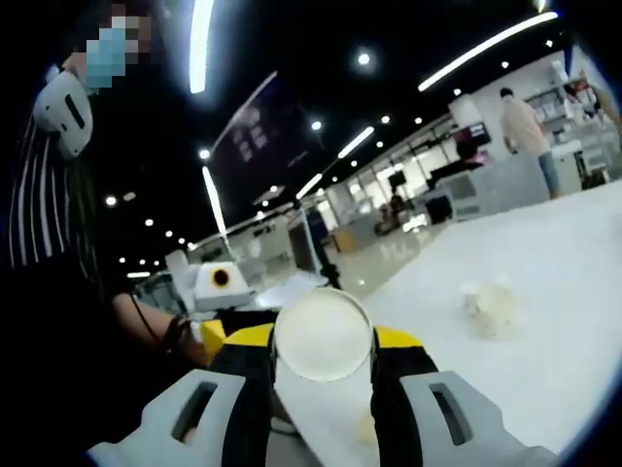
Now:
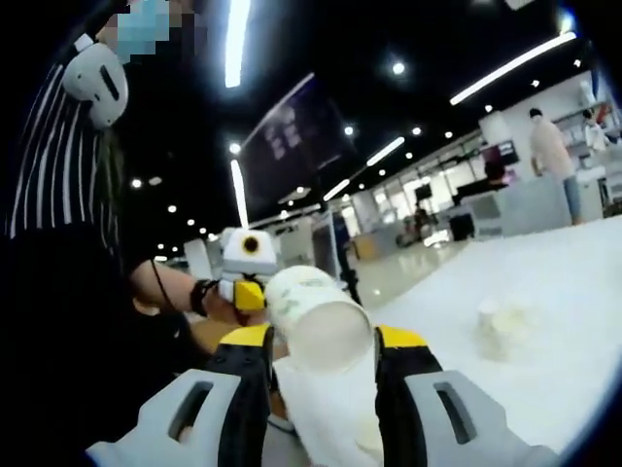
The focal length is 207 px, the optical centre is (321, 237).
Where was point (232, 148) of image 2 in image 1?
[202, 154]
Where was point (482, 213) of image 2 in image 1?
[458, 193]
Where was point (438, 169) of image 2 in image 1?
[410, 155]
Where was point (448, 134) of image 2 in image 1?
[418, 120]
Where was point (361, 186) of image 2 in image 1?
[334, 179]
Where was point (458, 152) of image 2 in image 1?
[429, 136]
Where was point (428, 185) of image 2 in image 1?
[401, 172]
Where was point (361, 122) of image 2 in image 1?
[328, 115]
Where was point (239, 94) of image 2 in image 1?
[205, 100]
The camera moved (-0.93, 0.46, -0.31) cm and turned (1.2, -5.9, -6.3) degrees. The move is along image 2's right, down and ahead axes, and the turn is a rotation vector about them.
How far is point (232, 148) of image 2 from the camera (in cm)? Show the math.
Match in image 1: (202, 154)
Lens distortion: too large to triangulate
Depth by eye ≈ 293.4 cm
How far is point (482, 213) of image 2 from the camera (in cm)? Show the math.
Match in image 1: (458, 193)
Lens distortion: too large to triangulate
Depth by eye ≈ 156.1 cm
